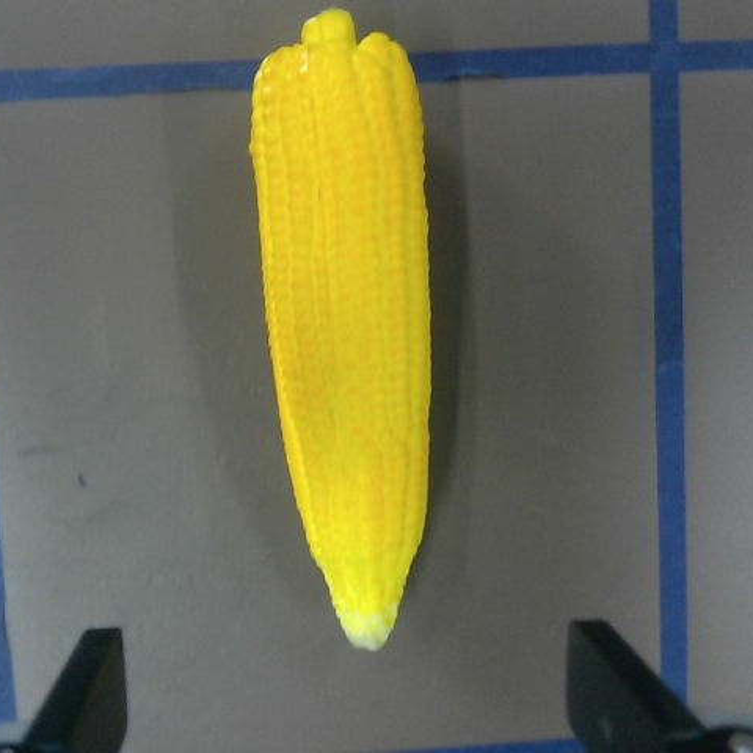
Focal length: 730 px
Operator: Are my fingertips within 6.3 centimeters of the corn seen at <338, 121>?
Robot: nope
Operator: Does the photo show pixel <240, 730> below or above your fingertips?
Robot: below
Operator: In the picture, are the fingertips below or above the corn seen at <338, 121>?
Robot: below
